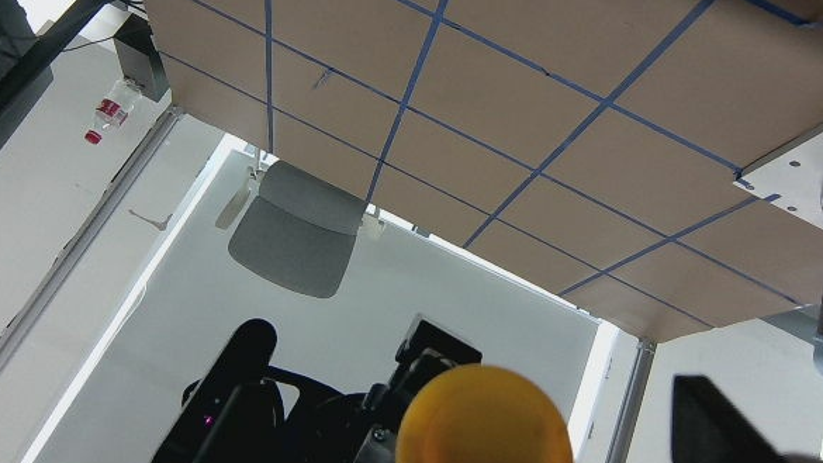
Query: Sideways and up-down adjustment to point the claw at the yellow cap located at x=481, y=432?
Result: 0.5 cm right, 2.2 cm down
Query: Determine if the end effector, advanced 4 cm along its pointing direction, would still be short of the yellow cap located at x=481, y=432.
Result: no
